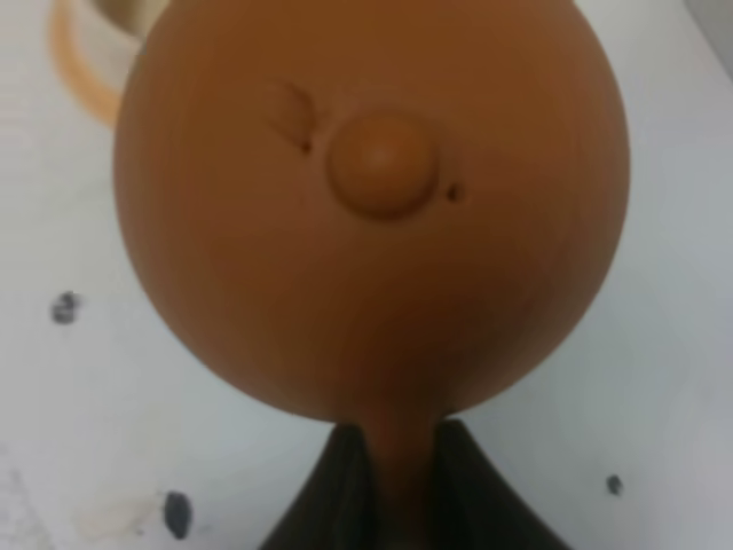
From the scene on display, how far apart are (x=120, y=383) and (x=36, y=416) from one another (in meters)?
0.025

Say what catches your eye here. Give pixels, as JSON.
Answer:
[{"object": "brown teapot", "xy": [367, 229]}]

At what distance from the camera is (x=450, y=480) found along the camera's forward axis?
95mm

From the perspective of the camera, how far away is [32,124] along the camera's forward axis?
22.3 centimetres

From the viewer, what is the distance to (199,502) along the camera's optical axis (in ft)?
0.714

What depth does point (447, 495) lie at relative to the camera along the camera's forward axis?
0.313 feet

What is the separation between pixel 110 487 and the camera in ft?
0.685

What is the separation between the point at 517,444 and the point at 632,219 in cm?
12.1

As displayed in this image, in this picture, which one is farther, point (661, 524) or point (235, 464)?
point (661, 524)

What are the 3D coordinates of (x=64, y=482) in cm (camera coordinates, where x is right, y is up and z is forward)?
(-8.8, -6.0, 20.4)

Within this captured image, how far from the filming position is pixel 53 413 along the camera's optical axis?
0.207 m

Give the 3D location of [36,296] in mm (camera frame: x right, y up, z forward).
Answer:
(-100, -6, 213)

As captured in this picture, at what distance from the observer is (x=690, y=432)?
302 millimetres

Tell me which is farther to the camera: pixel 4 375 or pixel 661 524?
pixel 661 524

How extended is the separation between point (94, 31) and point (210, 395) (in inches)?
5.01

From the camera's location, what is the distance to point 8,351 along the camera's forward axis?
0.206m
